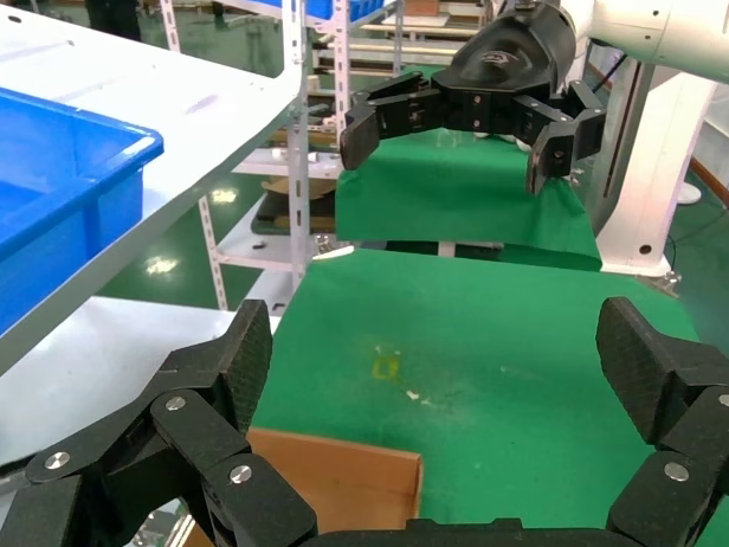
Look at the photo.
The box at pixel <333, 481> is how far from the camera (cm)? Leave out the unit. 55.1
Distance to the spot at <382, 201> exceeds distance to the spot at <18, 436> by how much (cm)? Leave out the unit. 85.8
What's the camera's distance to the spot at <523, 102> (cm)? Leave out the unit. 31.5
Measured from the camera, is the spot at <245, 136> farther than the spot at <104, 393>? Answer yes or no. no
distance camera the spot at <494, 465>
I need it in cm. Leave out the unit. 56.7
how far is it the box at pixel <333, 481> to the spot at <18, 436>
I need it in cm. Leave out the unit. 50.0
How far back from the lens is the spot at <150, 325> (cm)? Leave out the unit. 97.3
